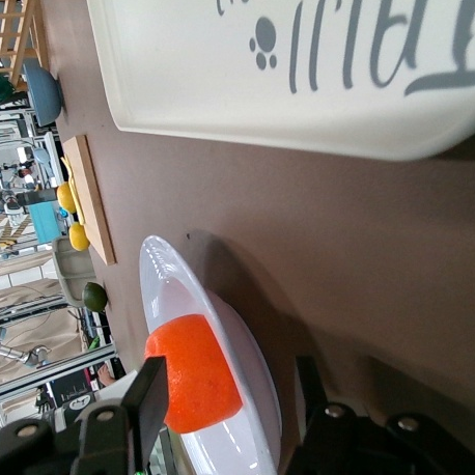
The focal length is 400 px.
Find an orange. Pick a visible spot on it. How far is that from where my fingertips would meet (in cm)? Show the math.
Where the fingertips would meet: at (230, 373), depth: about 16.4 cm
Orange: at (204, 397), depth: about 22.9 cm
Ahead = object depth - fingertip depth = 22.9 - 16.4 = 6.5 cm
Right of the fingertips: about -1.9 cm
Down from the fingertips: about 3.8 cm
Distance = sqrt(ahead^2 + right^2 + down^2) = sqrt(6.5^2 + (-1.9)^2 + 3.8^2) = 7.8 cm
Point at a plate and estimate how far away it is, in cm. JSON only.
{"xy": [241, 444], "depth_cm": 28.1}
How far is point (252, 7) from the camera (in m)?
0.16
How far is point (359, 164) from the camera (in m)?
0.13
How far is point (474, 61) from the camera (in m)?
0.09
